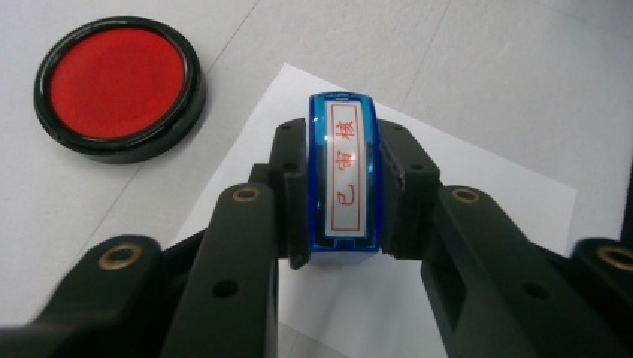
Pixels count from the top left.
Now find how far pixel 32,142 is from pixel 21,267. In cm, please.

about 5.4 centimetres

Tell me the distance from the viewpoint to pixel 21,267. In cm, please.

about 12.5 centimetres

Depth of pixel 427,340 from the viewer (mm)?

about 124 millimetres

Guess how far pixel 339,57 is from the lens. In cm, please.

about 16.2 centimetres

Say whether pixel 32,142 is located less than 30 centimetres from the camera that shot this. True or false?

true

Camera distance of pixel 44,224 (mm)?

about 131 millimetres

